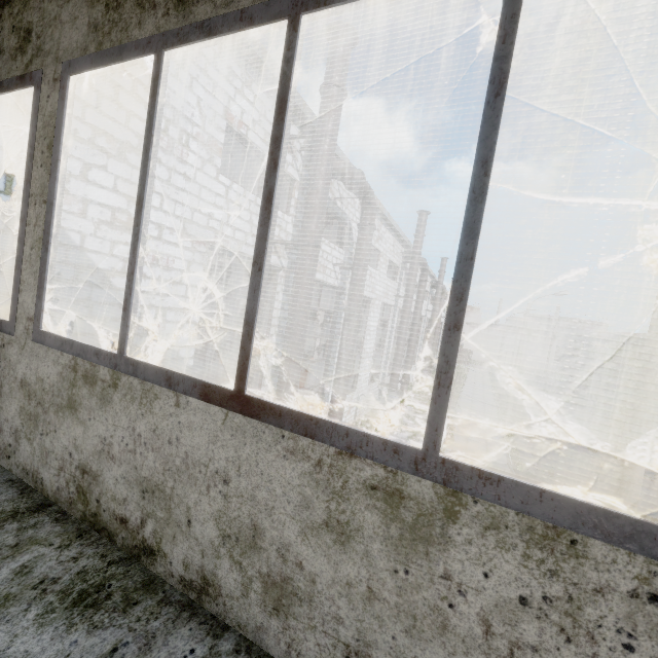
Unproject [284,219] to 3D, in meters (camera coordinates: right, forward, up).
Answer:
(-1.26, 9.27, 3.09)

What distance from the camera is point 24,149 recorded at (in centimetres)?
411

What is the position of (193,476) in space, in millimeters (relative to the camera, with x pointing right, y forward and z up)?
(-551, 1341, -601)

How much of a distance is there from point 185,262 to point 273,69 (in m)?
4.96

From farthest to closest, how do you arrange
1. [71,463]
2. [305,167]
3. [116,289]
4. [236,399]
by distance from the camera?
[305,167]
[116,289]
[71,463]
[236,399]

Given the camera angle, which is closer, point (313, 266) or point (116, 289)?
point (116, 289)

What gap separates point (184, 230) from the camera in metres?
6.40

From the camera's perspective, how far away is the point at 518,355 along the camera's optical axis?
26.5m

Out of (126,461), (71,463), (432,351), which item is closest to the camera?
(126,461)

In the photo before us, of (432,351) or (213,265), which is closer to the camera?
(213,265)

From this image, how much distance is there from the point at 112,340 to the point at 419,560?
5996mm

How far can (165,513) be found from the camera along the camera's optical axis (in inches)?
55.4

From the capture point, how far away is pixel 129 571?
4.65 feet

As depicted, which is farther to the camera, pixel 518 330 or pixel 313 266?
pixel 518 330

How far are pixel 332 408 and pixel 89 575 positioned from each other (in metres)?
11.4

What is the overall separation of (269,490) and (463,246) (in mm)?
1042

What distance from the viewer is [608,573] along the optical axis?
2.57ft

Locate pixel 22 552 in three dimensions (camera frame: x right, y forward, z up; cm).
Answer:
(-133, 142, -97)

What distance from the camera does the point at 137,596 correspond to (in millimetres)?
1308

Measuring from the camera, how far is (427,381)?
1308 inches

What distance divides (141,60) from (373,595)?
7.85 ft

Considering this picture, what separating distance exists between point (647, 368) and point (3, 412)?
9.16 metres

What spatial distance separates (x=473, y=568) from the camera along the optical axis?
0.91 meters
